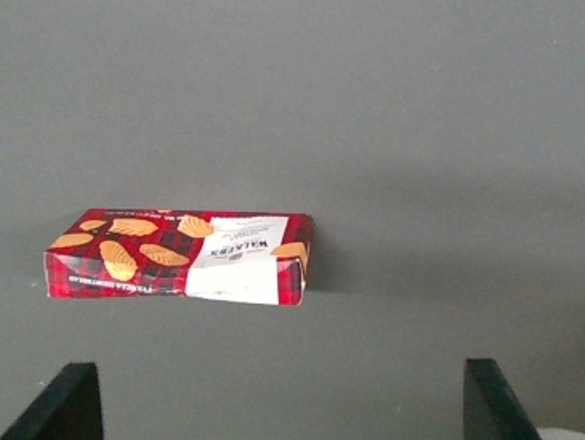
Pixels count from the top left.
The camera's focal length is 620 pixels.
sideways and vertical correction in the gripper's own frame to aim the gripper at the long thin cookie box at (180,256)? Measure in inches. 4.3 inches left / 3.4 inches down
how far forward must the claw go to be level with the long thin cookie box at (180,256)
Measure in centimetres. 36.7 centimetres
